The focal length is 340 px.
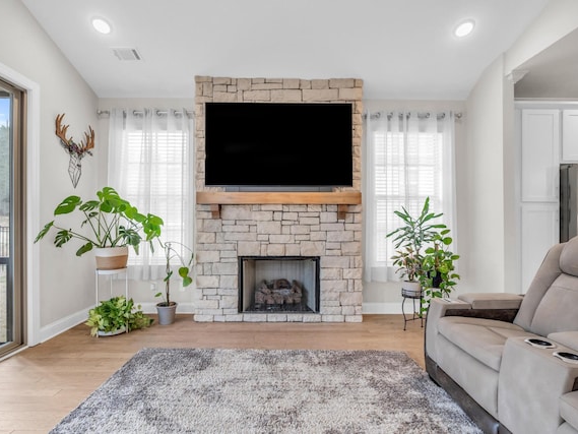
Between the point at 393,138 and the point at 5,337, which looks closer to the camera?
the point at 5,337

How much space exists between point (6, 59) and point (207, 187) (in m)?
1.94

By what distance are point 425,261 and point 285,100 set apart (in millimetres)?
2230

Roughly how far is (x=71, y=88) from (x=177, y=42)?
1.27 metres

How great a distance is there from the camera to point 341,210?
3639 millimetres

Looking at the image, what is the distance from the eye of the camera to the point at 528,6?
9.61 feet

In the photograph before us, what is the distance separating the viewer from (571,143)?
3.46 metres

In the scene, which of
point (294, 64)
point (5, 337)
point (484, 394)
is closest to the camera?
point (484, 394)

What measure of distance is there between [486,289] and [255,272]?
252 centimetres

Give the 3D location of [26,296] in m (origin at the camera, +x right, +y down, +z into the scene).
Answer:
(-2.30, 0.69, 2.93)

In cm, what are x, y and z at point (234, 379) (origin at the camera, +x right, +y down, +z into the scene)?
(-37, 110, 229)

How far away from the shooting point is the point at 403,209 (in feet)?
12.8

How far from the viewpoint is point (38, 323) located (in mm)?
2980

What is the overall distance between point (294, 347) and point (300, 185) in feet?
5.23

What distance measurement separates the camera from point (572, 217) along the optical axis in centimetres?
330

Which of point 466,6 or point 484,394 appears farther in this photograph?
point 466,6

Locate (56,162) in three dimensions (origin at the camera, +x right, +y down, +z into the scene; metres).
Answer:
(-2.28, -0.54, 3.29)

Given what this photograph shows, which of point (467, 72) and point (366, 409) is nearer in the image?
point (366, 409)

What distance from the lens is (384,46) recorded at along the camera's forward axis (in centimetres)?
333

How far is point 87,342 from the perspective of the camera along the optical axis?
10.0 feet

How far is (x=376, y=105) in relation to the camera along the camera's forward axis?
408 centimetres

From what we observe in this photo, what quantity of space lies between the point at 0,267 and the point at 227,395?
219 centimetres

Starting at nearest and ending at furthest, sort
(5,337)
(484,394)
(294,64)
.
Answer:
1. (484,394)
2. (5,337)
3. (294,64)
